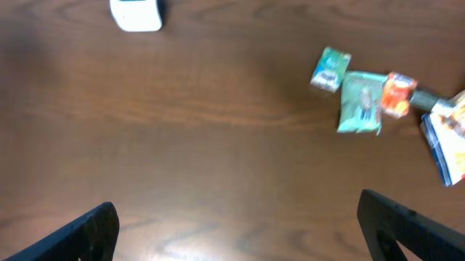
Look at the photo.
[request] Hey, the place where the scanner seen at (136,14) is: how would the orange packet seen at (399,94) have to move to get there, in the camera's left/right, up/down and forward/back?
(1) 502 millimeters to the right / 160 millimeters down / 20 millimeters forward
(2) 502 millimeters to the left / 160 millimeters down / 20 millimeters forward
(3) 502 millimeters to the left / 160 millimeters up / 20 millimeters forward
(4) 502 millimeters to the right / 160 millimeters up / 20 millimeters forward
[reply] 3
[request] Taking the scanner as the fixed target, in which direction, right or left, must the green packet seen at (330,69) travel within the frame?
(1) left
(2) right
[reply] 1
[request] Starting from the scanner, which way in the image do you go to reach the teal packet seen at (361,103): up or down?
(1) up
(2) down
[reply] 2
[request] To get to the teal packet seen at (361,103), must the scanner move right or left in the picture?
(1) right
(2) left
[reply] 1
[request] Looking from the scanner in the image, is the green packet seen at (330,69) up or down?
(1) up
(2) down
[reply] 2
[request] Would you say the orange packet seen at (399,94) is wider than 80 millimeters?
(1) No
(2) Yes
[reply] 1
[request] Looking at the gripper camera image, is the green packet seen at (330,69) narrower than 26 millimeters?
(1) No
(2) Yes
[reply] 1
